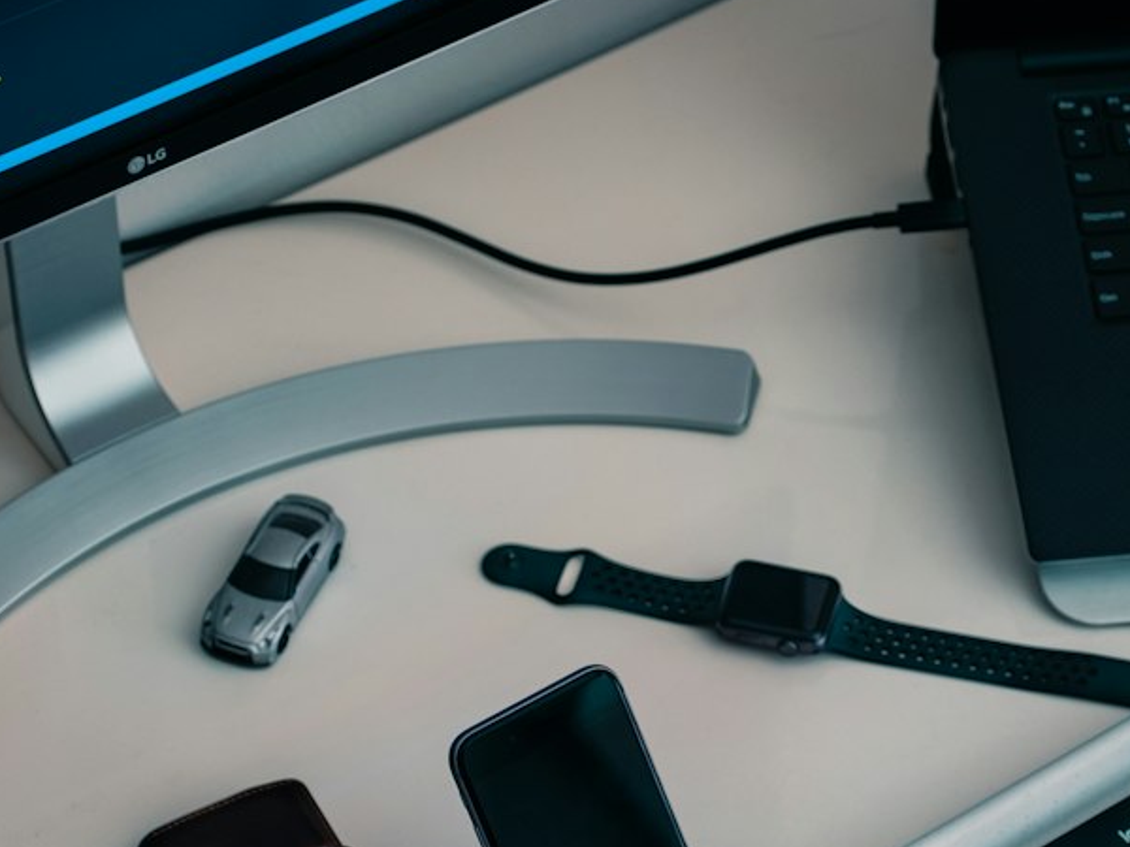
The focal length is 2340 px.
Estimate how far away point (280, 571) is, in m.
0.938
